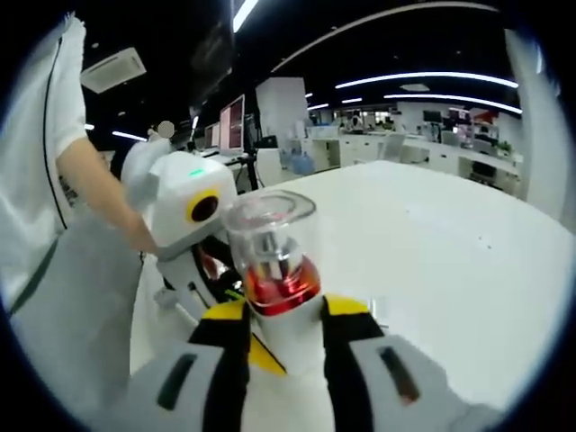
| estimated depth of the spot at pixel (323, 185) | 64.5 cm |
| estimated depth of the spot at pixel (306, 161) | 356.6 cm |
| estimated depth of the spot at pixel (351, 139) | 262.2 cm |
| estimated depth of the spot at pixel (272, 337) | 8.9 cm |
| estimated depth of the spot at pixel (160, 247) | 10.9 cm |
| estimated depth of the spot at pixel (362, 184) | 60.8 cm |
